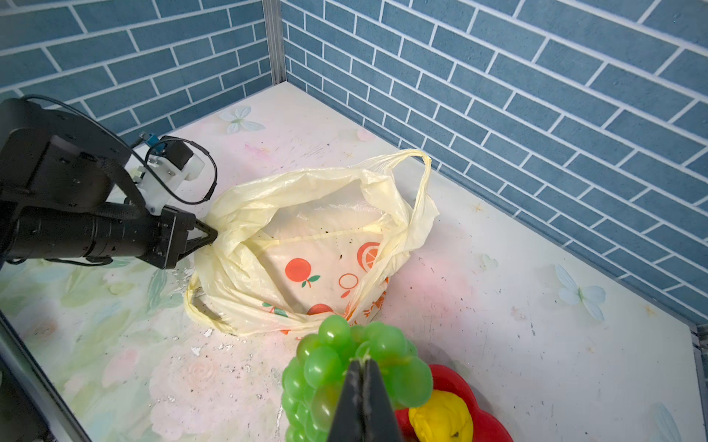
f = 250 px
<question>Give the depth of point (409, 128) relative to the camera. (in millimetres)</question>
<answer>660 mm.</answer>
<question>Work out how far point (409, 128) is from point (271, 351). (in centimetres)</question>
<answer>57.6 cm.</answer>
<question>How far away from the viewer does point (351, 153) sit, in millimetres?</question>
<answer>634 mm.</answer>
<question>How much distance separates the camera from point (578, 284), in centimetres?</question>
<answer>51.9 cm.</answer>
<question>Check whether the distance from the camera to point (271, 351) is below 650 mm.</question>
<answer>Yes.</answer>
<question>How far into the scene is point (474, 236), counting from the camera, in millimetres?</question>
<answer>545 mm.</answer>
